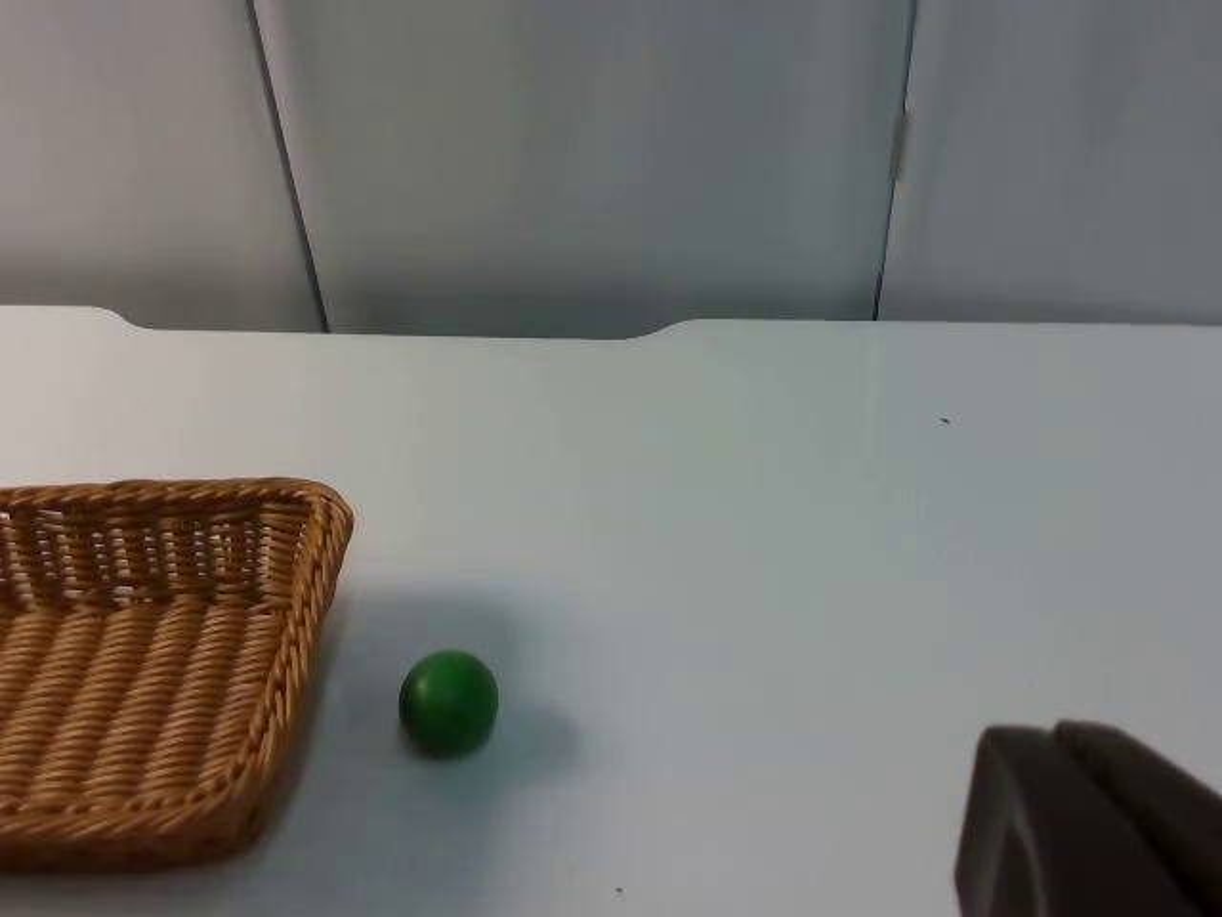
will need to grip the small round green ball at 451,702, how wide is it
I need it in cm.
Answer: 4.3 cm
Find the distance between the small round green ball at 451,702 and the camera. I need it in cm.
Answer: 50.0 cm
